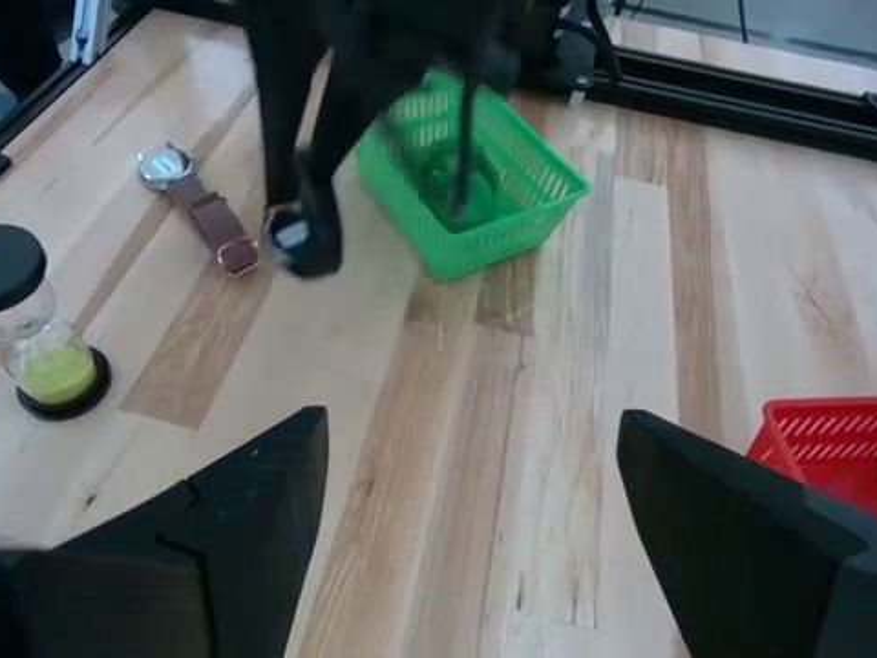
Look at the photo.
(1) Left or right of the gripper: the red basket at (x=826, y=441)?
Solution: right
(2) Tell me whether the brown-strapped wristwatch is left or right of the end effector.
Solution: left
(3) how far do the fingers have to go forward to get to the red basket
Report lengths in inches.
Solution: about 7.3 inches
(4) how far do the fingers have to go forward to get to the brown-strapped wristwatch
Report lengths in inches.
Solution: about 13.3 inches
(5) Should the arm shift up or down, in the image from its camera, to be aimed at the red basket?
Solution: down
(6) How far above or below the gripper's pointing line is the brown-strapped wristwatch in the wrist camera image, in inches?
Solution: up: 0.4 inches
